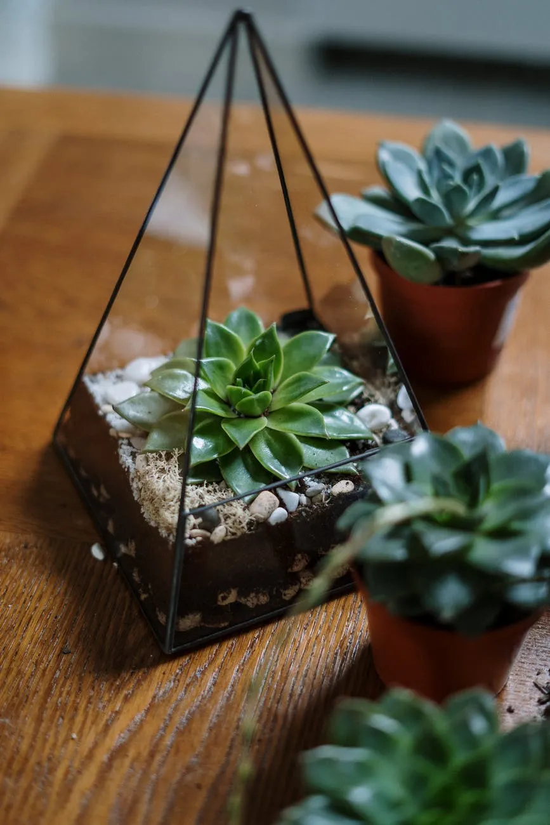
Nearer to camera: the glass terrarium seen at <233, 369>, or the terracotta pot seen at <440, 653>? terracotta pot
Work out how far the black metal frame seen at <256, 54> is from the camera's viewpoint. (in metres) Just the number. 0.45
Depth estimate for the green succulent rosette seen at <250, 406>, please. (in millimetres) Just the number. 470
